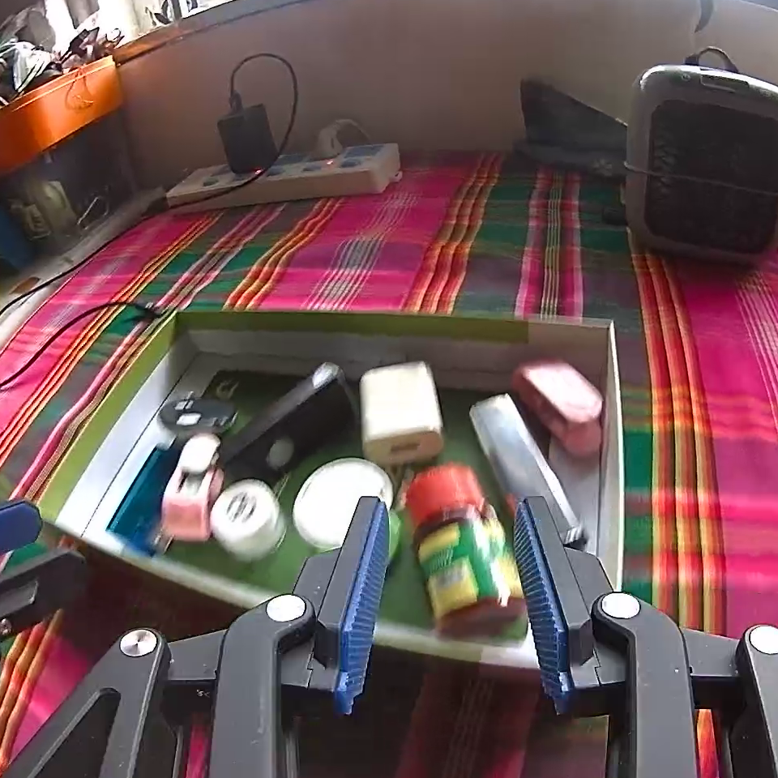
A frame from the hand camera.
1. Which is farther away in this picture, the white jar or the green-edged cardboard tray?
the green-edged cardboard tray
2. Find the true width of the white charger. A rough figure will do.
~0.03 m
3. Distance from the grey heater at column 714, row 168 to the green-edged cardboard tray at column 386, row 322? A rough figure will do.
~0.23 m
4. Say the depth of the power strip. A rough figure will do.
~0.43 m
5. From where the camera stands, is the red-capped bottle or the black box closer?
the red-capped bottle
